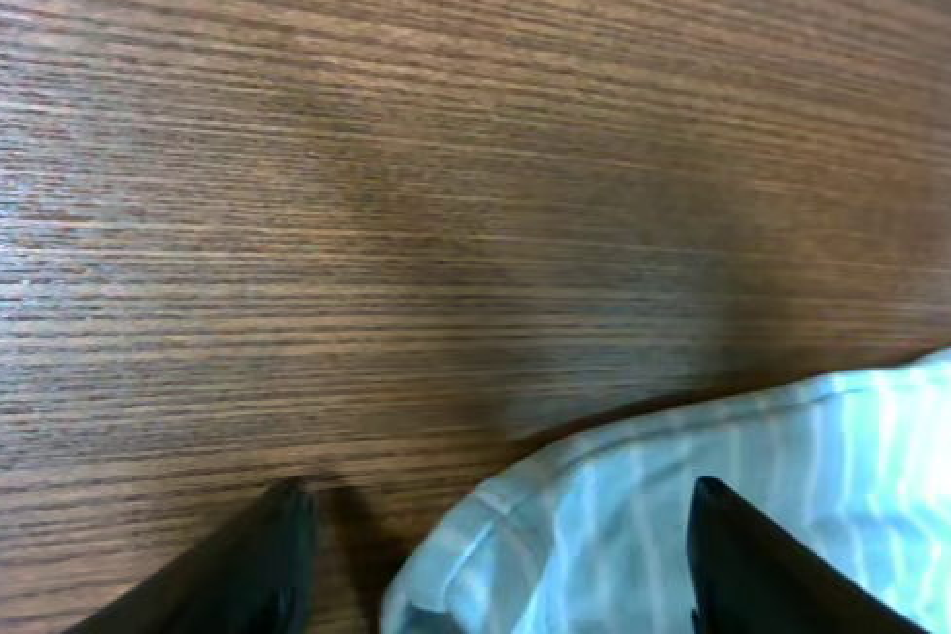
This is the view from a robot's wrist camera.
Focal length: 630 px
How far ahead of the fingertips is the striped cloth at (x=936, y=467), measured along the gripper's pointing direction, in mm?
That'd be 49mm.
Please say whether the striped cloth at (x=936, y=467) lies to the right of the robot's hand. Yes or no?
Yes
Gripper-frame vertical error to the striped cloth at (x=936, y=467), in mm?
Move the gripper 37mm down.
